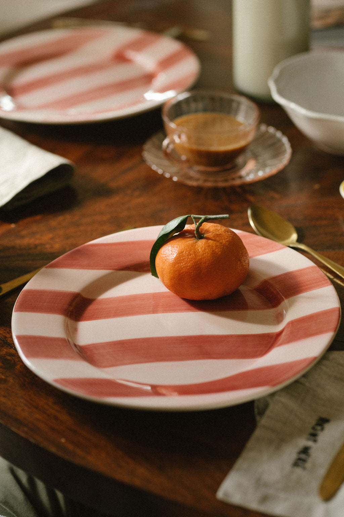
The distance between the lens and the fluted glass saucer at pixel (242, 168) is 70.5 cm.
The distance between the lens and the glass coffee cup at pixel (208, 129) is 72.1 cm.
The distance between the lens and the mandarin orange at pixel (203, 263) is 50.1 cm.
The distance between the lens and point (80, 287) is 53.1 cm.
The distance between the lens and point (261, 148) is 73.4 cm.
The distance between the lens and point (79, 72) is 91.7 cm.
